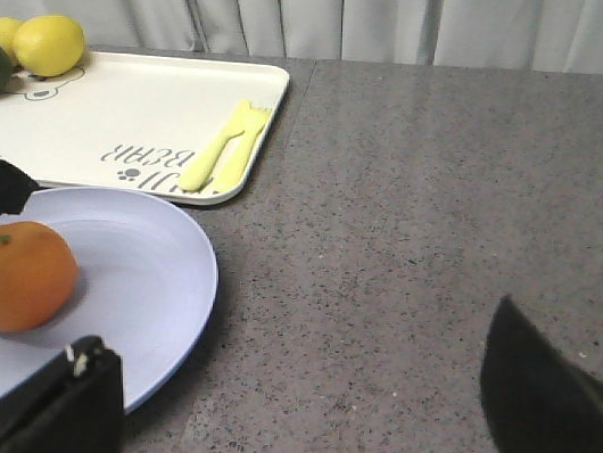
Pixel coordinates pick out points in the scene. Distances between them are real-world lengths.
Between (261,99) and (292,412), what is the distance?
1.254ft

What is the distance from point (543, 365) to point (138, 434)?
268mm

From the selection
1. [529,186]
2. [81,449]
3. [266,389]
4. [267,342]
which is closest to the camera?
[81,449]

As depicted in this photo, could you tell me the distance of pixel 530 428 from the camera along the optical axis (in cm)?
9.7

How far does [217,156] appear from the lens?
51.6 cm

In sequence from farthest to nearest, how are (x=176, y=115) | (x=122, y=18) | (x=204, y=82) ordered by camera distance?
(x=122, y=18), (x=204, y=82), (x=176, y=115)

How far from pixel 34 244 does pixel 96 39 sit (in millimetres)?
491

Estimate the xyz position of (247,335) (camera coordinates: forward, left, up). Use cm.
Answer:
(36.4, 3.5, -7.1)

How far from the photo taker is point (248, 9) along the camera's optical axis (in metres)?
0.681

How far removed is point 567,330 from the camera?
1.212 ft

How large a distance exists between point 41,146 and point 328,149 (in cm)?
27.7

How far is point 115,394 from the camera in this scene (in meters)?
0.113

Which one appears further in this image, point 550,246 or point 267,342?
point 550,246

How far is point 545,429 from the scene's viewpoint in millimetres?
92

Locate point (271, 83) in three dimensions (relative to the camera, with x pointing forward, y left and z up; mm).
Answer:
(640, 35, 164)

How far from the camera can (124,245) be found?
1.379 feet

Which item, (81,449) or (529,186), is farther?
(529,186)

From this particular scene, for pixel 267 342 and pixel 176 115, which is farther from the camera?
pixel 176 115

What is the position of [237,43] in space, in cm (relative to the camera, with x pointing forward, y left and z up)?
(71.4, 8.2, 23.4)

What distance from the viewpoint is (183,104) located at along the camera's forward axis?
0.604 m

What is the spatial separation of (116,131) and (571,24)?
515 mm

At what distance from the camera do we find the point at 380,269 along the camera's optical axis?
0.412 meters

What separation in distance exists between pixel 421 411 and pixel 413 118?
346 mm
